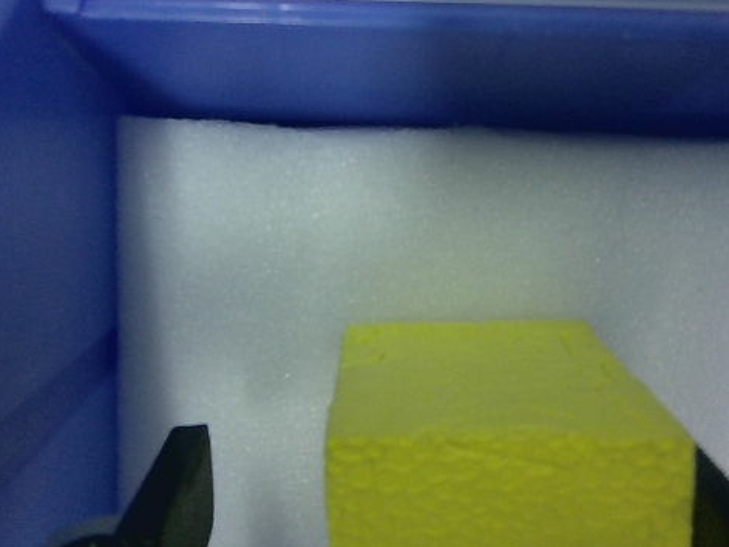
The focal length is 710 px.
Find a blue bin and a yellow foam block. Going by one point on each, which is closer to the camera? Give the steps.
Blue bin: pixel (694, 17), depth ≈ 13.9 cm
Yellow foam block: pixel (499, 438), depth ≈ 11.6 cm
Comparison: 11.6 < 13.9
Answer: yellow foam block
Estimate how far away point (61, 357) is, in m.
0.151
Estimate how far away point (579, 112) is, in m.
0.170
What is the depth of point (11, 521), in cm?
13.5
